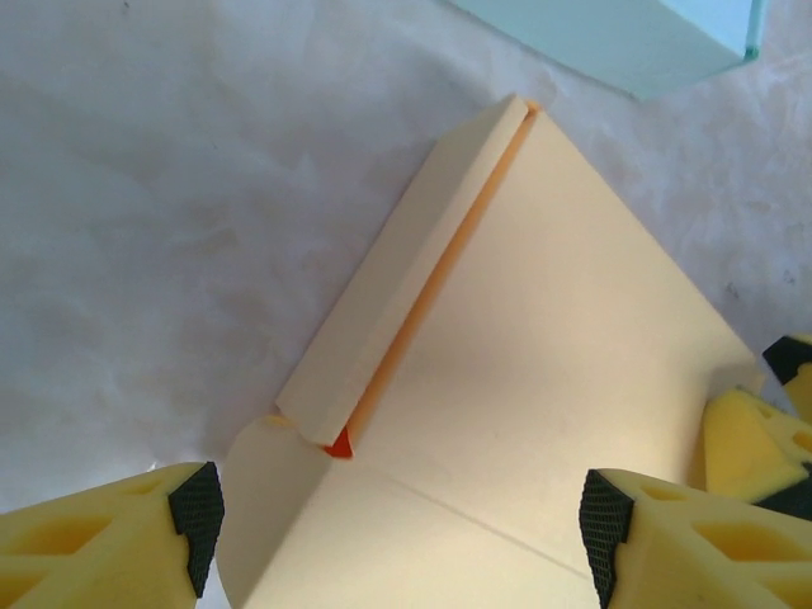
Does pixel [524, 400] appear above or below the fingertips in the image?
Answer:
Above
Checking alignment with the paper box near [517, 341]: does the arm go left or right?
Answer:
Right
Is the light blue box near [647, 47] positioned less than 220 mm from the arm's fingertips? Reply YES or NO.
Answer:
YES
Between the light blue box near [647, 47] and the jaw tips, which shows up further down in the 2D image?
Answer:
The jaw tips
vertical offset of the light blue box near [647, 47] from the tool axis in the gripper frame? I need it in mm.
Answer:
78 mm up
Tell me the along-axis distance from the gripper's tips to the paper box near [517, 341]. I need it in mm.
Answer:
46 mm
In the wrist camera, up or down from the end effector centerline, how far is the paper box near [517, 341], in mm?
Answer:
6 mm up
